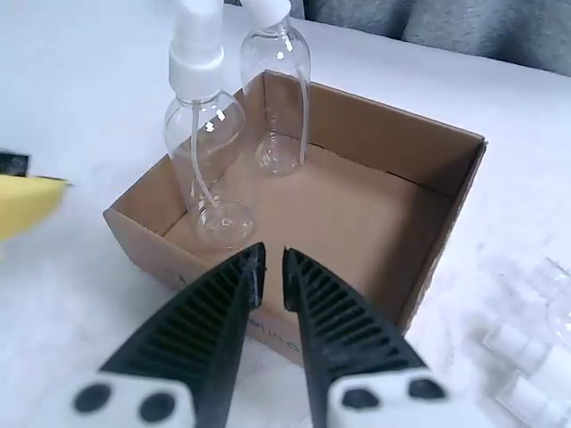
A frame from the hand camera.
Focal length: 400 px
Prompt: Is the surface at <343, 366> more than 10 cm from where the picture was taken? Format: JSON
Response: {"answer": false}

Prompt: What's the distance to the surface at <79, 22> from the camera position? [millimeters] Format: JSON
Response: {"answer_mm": 518}

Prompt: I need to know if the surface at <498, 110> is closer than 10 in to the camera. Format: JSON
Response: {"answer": false}

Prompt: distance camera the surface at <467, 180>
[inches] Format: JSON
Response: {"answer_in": 10}

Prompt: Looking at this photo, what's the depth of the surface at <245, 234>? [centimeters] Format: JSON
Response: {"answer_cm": 27}

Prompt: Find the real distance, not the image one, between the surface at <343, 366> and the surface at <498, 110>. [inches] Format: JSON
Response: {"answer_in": 14}

